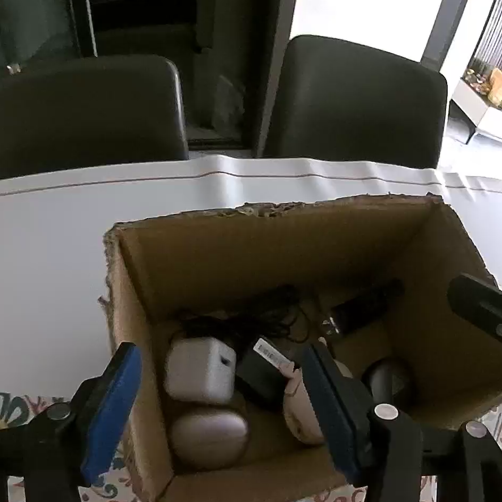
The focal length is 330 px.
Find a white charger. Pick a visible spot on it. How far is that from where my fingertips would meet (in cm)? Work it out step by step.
Where the fingertips would meet: at (221, 351), depth ≈ 13.1 cm
White charger: at (200, 366), depth ≈ 23.0 cm
Forward = object depth − fingertip depth = 23.0 − 13.1 = 9.9 cm
Right of the fingertips ≈ -1.5 cm
Down from the fingertips ≈ 3.8 cm
Distance = √(forward² + right² + down²) = √(9.9² + (-1.5)² + 3.8²) = 10.7 cm
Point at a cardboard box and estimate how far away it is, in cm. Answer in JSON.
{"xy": [218, 258], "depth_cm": 20.9}
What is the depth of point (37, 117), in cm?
38.8
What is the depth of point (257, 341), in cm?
25.1
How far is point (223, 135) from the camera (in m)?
1.561
